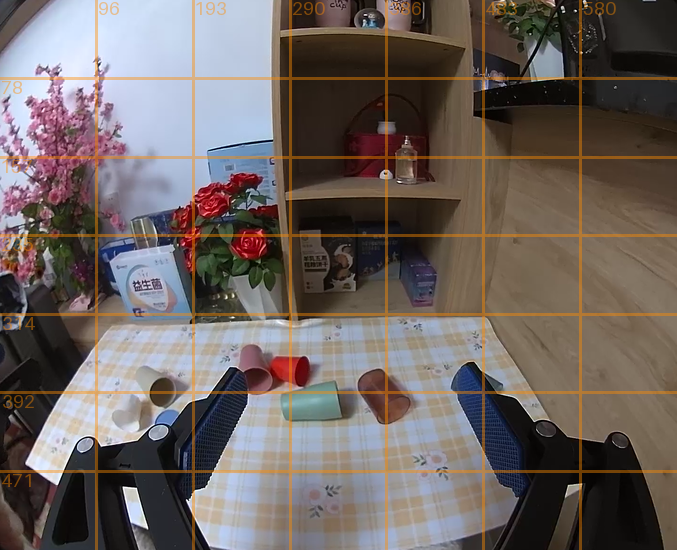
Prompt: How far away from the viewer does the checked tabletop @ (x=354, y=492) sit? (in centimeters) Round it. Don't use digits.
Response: Thirty-seven centimetres

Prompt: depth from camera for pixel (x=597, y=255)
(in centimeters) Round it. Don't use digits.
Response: Thirty-five centimetres

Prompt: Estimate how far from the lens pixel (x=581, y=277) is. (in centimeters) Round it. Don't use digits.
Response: Thirty-eight centimetres

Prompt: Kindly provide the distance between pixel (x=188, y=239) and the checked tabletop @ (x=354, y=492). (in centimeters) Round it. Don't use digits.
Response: Sixty centimetres

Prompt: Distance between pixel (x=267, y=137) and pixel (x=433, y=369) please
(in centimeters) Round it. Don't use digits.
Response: Eighty-six centimetres

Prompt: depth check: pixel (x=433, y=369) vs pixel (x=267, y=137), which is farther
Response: Pixel (x=267, y=137)

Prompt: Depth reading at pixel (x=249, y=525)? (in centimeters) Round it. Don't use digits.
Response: Thirty centimetres

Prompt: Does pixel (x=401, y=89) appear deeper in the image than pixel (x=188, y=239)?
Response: Yes

